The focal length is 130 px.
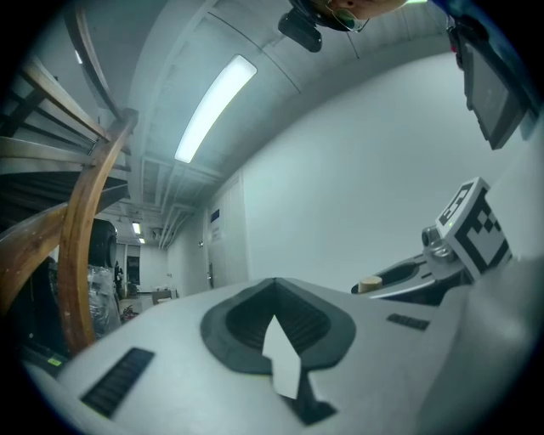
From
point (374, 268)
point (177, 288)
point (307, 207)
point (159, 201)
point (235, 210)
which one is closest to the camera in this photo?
point (374, 268)

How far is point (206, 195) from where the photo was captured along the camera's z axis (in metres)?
1.767

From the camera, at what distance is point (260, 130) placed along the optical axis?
3.618 ft

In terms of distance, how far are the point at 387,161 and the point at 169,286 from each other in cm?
488.8

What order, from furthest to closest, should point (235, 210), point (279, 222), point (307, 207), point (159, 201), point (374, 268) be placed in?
1. point (159, 201)
2. point (235, 210)
3. point (279, 222)
4. point (307, 207)
5. point (374, 268)

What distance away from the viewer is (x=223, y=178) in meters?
1.437

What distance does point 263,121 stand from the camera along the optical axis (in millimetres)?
1104

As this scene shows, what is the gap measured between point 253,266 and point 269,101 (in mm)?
1388

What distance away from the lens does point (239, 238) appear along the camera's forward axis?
106.4 cm

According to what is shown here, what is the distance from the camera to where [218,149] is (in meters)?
1.335

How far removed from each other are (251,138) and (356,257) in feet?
4.342

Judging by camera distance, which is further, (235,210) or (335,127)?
(235,210)

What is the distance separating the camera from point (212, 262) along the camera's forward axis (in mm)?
1377

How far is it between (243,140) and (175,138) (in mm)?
743

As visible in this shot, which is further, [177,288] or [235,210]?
[177,288]

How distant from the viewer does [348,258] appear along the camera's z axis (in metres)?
0.508

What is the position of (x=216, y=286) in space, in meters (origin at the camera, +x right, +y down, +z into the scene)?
(-0.624, 0.800, 1.257)

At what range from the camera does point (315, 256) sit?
612 mm

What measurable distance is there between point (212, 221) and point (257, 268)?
0.939 metres

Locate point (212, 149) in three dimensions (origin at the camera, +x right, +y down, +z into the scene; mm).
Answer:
(-699, -762, 1318)

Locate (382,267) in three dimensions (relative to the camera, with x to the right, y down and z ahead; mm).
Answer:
(449, 211, 403)

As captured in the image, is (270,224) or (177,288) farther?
(177,288)

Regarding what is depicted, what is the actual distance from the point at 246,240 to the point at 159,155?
148.0 centimetres
